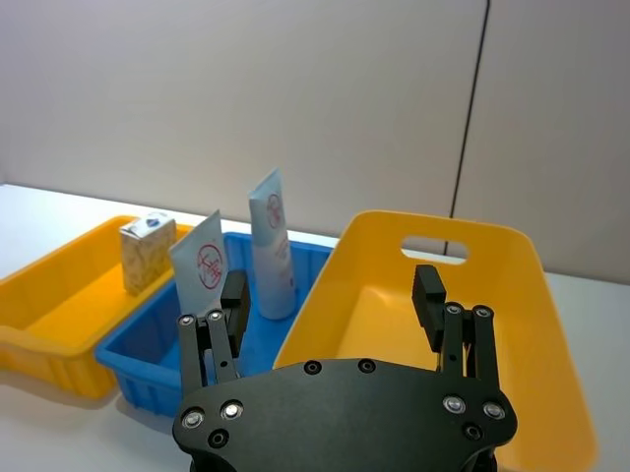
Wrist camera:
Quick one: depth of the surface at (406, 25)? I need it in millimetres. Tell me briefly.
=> Somewhere near 495 mm.
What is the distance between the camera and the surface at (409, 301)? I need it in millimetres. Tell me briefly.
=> 502 mm or so.
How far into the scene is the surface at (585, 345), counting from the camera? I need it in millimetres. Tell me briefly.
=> Looks like 451 mm.
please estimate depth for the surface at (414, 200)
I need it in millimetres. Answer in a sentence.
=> It's about 599 mm away.
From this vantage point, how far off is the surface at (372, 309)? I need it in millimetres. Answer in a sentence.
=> The surface at (372, 309) sits about 494 mm away.
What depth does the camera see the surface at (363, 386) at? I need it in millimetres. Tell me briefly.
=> 110 mm or so.
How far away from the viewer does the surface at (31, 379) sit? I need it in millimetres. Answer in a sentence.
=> It's about 391 mm away.
